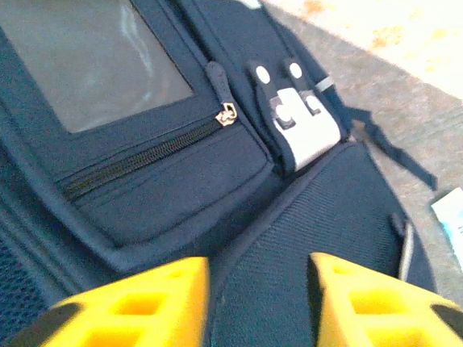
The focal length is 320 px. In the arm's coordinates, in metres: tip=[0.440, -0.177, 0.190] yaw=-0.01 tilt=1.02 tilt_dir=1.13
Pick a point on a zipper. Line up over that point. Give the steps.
Zipper: pixel (105, 175)
Where the gripper would land: (124, 289)
Offset right in the image ≈ -0.038 m
Offset up in the image ≈ 0.046 m
Image right, in the arm's axes = (cos(yaw), sin(yaw)) = (cos(-0.01), sin(-0.01)) = (1.000, -0.010)
Image up, in the arm's axes = (-sin(yaw), cos(yaw)) = (0.010, 1.000)
Move = offset right × image right + offset up × image up = -0.038 × (1.000, -0.010) + 0.046 × (0.010, 1.000) = (-0.038, 0.046) m
New position = tip + move = (0.440, -0.177) + (-0.038, 0.046) = (0.402, -0.131) m
Length of the move = √((-0.038)² + 0.046²) = 0.060 m
Lined up to begin with (within 0.02 m)? 0.060 ≥ 0.02, so no
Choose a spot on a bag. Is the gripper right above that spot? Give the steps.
Bag: pixel (173, 128)
Where the gripper would land: (124, 289)
Offset right in the image ≈ -0.009 m (as if seen from straight overhead; perspective puts the point's pixel right of the landing spot)
Offset up in the image ≈ 0.078 m
Image right, in the arm's axes = (cos(yaw), sin(yaw)) = (cos(-0.01), sin(-0.01)) = (1.000, -0.010)
Image up, in the arm's axes = (-sin(yaw), cos(yaw)) = (0.010, 1.000)
Move = offset right × image right + offset up × image up = -0.009 × (1.000, -0.010) + 0.078 × (0.010, 1.000) = (-0.008, 0.078) m
New position = tip + move = (0.440, -0.177) + (-0.008, 0.078) = (0.432, -0.099) m
Length of the move = √((-0.008)² + 0.078²) = 0.078 m
Lined up (within 0.02 m)? 0.078 ≥ 0.02, so no
